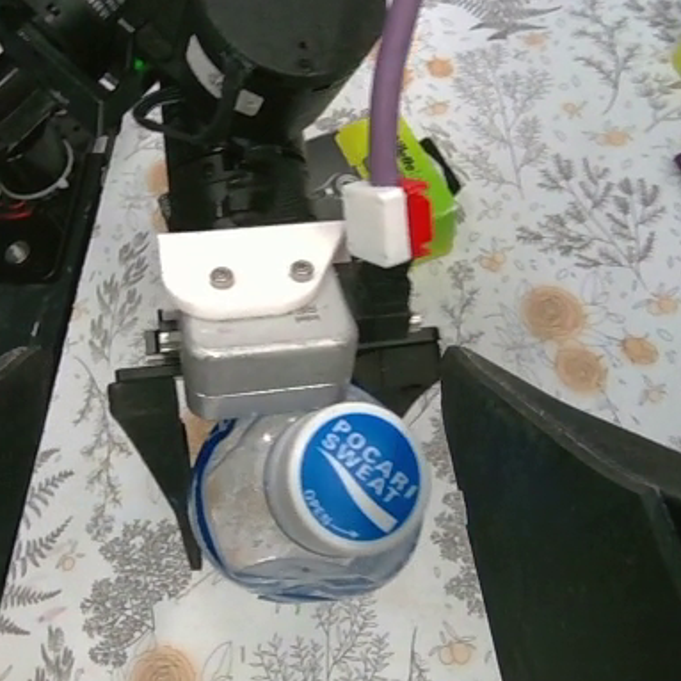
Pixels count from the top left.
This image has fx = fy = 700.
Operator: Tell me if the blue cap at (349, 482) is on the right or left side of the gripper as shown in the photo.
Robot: right
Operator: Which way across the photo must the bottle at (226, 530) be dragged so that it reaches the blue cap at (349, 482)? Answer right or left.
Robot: right
